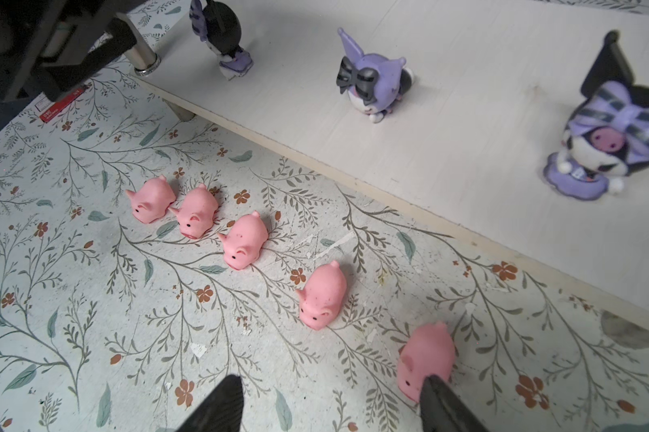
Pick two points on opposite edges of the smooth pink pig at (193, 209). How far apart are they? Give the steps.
True size ≈ 3.5 cm
Edges: (184, 198), (208, 228)
Size in pixels = √((208 - 184)² + (228 - 198)²) = 38 px
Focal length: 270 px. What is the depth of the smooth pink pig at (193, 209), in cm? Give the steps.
Distance = focal length · true size / size in pixels = 270 · 3.5 / 38 = 24.9 cm
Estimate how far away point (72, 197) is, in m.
0.33
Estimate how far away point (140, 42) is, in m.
0.27
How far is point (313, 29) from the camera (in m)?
0.26
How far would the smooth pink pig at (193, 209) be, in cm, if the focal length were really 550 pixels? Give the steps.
Distance = focal length · true size / size in pixels = 550 · 3.5 / 38 = 50.7 cm
